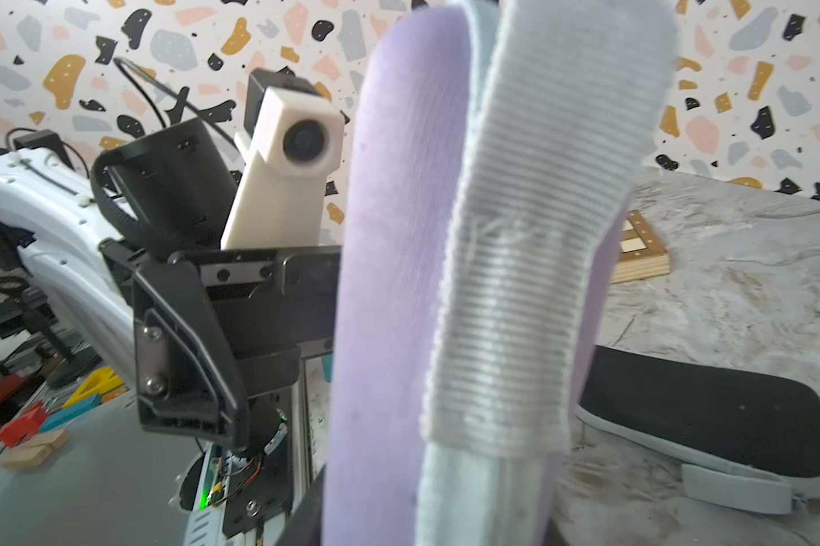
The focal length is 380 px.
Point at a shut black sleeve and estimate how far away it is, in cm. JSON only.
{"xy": [708, 417], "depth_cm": 28.3}
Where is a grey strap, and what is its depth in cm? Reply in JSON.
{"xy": [529, 217], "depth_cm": 5.1}
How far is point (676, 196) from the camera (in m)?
0.614
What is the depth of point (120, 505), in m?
0.464
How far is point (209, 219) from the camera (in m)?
0.222
